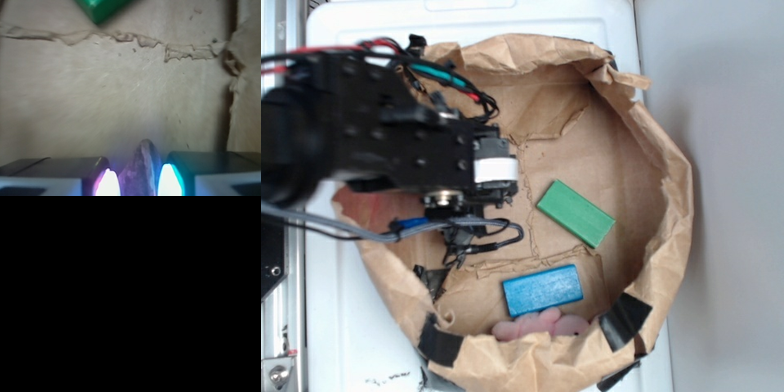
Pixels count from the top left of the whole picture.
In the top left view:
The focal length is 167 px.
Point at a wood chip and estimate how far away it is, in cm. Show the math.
Location: (140, 188)
Opposite edges: (119, 183), (157, 183)
Size in the image = 157 - 119 = 38 px
Actual size ≈ 1.7 cm
Depth = focal length · actual size / size in the image = 167 · 1.7 / 38 = 7.5 cm
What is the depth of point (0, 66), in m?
0.07
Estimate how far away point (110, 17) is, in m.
0.07
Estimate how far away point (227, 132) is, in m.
0.07
